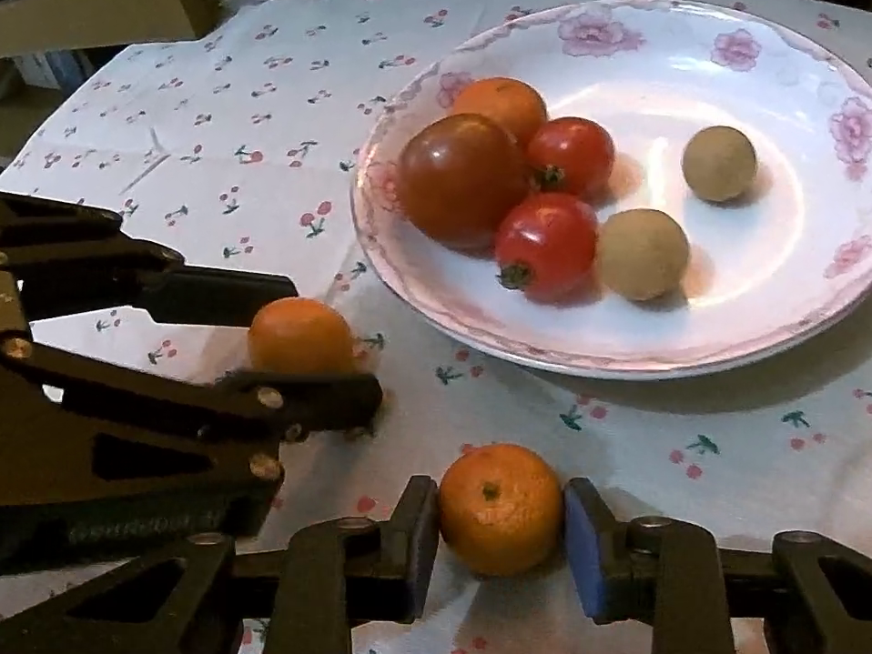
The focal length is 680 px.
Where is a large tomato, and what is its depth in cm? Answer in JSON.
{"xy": [464, 178], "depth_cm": 19.9}
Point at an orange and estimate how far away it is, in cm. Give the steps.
Position in the image: (301, 334)
Endpoints: (247, 337), (350, 333)
Size in the image = √((350 - 247)² + (337 - 333)²) = 103 px
True size ≈ 3.1 cm
Depth = focal length · true size / size in the image = 680 · 3.1 / 103 = 20.5 cm
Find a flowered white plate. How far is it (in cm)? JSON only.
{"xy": [846, 289], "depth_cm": 16.2}
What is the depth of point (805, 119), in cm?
22.6
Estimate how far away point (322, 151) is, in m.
0.287
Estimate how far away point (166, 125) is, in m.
0.329
